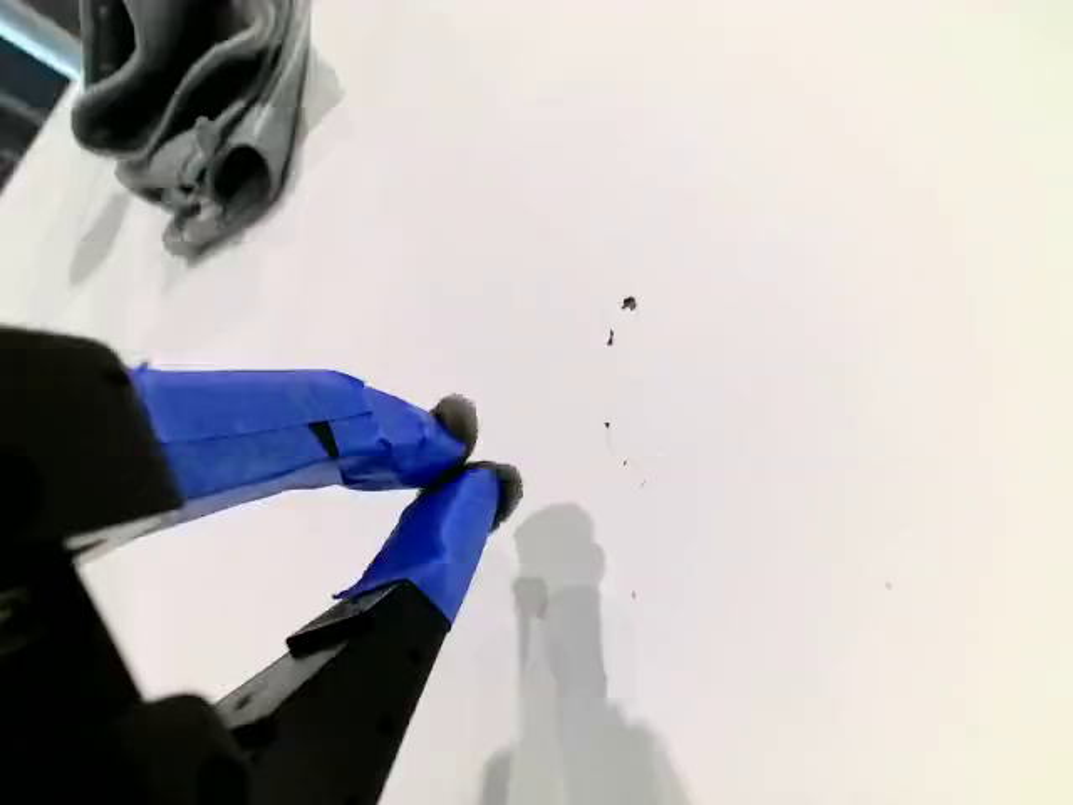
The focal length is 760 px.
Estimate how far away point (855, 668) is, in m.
0.108
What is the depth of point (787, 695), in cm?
11.2
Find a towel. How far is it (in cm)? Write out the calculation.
Location: (210, 103)
Opposite edges: (72, 129), (299, 129)
Apparent span = 299 - 72 = 227 px
Physical span ≈ 9.5 cm
Depth = focal length * physical span / apparent span = 760 * 9.5 / 227 = 31.8 cm
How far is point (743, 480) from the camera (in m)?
0.128
